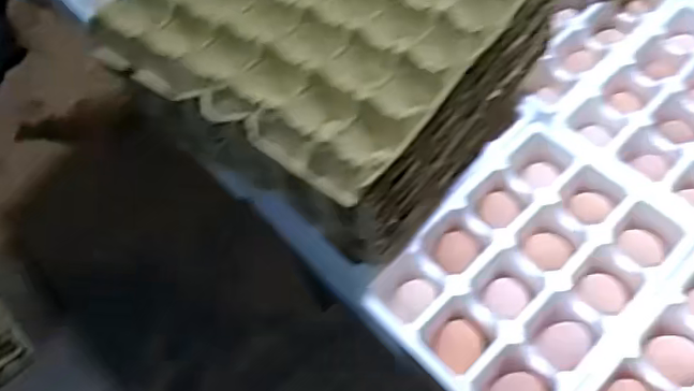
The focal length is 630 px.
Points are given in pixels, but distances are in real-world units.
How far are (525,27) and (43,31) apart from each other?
5.019 feet

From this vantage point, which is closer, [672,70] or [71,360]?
[672,70]

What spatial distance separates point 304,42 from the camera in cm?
51.1

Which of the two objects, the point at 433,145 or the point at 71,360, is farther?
the point at 71,360

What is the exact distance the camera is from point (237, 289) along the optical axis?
4.831 feet

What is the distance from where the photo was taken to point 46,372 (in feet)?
5.348

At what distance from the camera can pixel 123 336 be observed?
5.407 ft

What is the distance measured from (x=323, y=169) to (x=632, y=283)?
0.276m

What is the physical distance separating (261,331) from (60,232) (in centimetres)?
58.8

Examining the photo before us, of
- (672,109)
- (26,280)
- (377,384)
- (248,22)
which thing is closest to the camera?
(248,22)

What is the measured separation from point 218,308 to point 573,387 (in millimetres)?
1115

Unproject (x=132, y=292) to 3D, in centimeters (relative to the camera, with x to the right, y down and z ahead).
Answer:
(-50.9, 23.2, 164.9)

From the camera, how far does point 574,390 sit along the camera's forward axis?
1.476 feet

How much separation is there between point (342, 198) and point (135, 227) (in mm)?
1325

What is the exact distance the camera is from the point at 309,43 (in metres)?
0.511

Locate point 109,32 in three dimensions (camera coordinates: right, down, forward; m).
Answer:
(-0.191, -0.135, 0.546)

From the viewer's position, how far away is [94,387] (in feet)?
5.576

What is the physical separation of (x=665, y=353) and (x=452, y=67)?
0.959ft

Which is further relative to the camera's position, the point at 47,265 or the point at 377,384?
the point at 47,265

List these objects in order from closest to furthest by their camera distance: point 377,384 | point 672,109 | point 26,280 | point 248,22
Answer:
point 248,22, point 672,109, point 377,384, point 26,280

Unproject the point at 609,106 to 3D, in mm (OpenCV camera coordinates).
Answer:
(267, -89, 600)

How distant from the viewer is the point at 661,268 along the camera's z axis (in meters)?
0.491

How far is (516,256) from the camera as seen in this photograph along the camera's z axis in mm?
528
